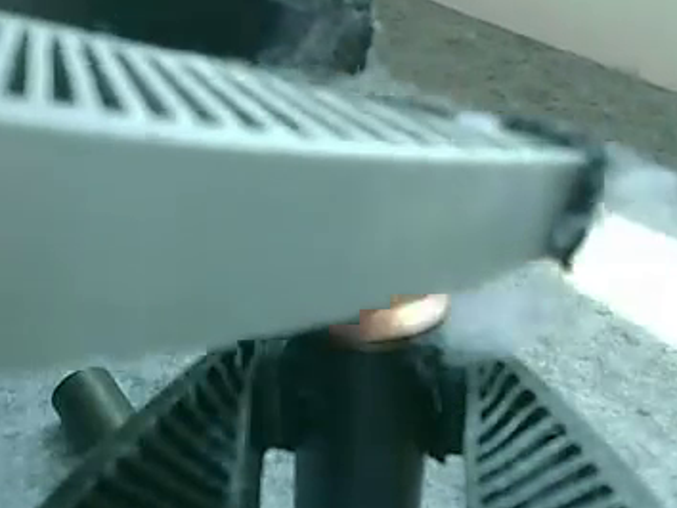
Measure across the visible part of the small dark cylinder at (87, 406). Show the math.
Actual span ≈ 1.8 cm
Opposite edges: (62, 424), (117, 387)
Span in the image = √((117 - 62)² + (424 - 387)²) = 66 px
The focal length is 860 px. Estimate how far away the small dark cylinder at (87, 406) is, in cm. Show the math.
Depth = focal length × actual span / span in the image = 860 × 1.8 / 66 = 23.5 cm
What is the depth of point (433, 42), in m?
0.499
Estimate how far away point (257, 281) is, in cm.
6.3
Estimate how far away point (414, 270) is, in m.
0.071
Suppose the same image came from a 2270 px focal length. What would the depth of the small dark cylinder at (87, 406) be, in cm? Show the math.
Depth = focal length × actual span / span in the image = 2270 × 1.8 / 66 = 61.9 cm
